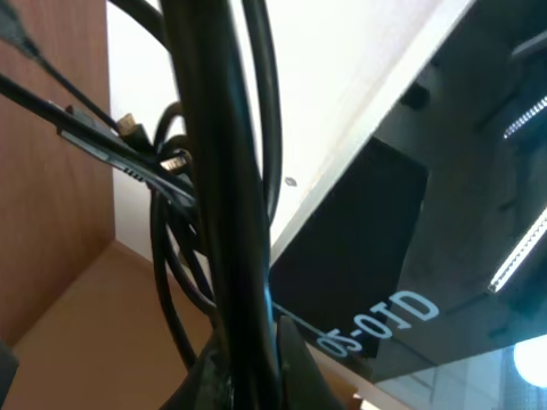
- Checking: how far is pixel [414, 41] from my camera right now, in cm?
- 36.3 centimeters
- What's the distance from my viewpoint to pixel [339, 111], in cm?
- 45.1 centimeters
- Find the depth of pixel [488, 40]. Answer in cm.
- 35.7 centimeters
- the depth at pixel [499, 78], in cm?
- 37.8 centimeters
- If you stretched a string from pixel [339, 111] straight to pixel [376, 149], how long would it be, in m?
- 0.079 meters
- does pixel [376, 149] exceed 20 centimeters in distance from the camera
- Yes
